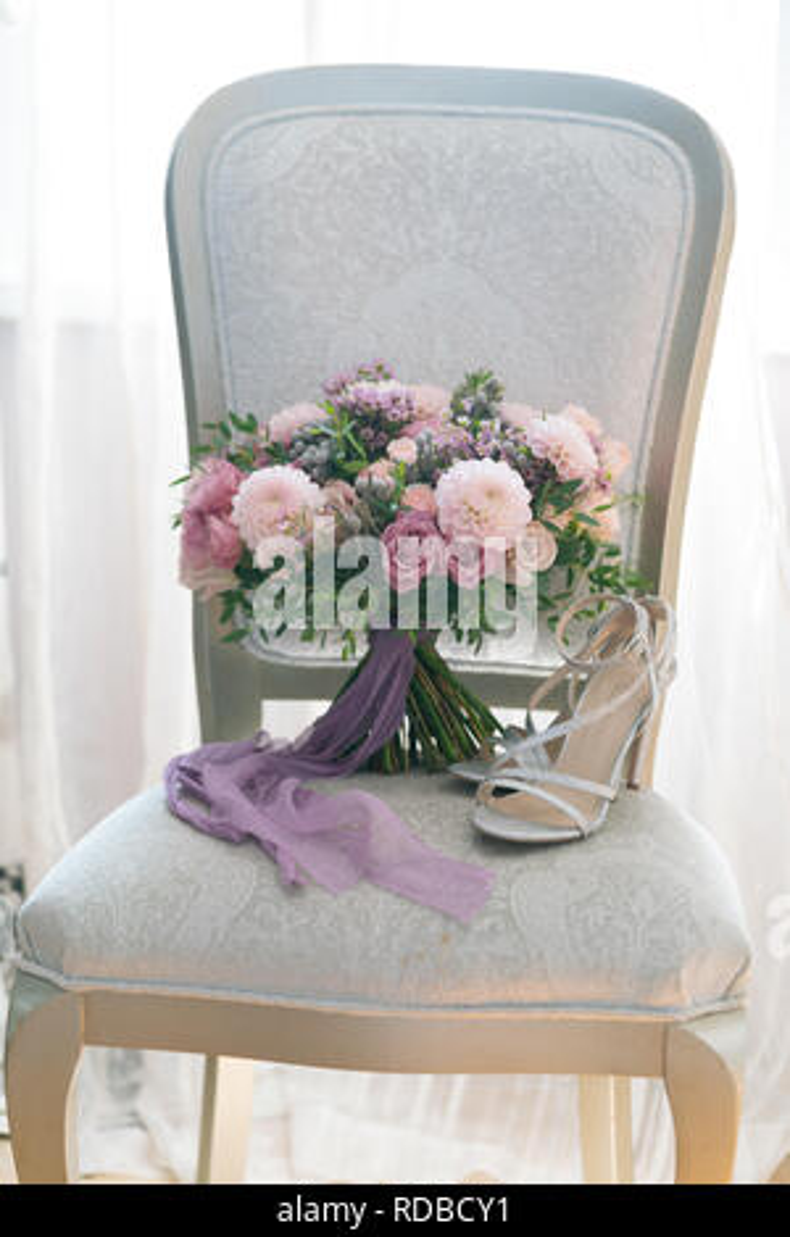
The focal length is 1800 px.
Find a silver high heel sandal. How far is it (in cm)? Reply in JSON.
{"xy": [585, 732], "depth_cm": 133.4}
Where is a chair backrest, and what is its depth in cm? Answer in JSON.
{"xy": [448, 267], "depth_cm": 150.6}
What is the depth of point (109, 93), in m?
1.75
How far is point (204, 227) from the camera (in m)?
1.50
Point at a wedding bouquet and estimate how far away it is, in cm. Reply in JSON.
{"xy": [404, 530], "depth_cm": 121.7}
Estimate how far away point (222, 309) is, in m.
1.52
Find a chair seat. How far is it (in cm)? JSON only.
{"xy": [388, 943], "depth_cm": 110.5}
